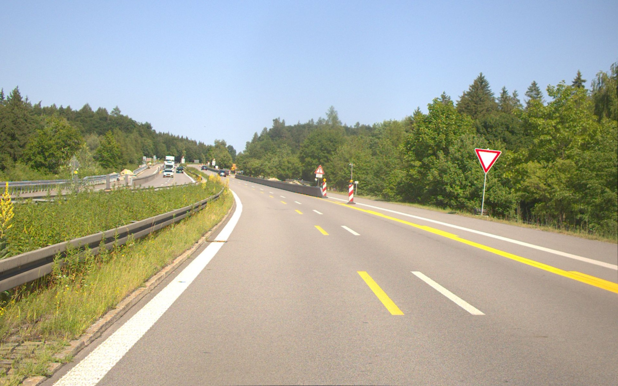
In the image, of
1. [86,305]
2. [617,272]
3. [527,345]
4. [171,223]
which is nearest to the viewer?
[527,345]

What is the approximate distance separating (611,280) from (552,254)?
543 centimetres

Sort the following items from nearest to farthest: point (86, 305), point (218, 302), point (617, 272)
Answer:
point (86, 305) < point (218, 302) < point (617, 272)

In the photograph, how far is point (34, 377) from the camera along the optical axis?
26.5ft

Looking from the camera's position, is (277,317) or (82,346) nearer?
(82,346)

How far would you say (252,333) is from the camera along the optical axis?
10.7 m

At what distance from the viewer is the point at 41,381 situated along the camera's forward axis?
7.97m

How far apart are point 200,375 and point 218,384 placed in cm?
40

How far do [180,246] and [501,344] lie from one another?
416 inches

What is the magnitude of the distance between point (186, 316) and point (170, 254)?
6.18 m

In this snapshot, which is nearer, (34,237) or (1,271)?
(1,271)

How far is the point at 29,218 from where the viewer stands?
1240 cm

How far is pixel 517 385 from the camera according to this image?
26.6ft

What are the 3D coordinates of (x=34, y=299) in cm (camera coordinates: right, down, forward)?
(-268, 108, 1087)

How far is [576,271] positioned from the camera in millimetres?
18143

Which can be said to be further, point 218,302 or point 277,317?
point 218,302

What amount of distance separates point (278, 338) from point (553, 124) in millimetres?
41076

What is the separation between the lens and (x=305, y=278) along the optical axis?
16551 mm

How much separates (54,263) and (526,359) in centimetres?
513

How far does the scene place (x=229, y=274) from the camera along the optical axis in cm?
1714

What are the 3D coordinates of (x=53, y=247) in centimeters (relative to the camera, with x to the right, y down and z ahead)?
(-262, 60, 1142)

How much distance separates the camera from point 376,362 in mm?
9127

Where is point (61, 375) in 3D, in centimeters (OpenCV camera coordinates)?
(-186, 140, 837)
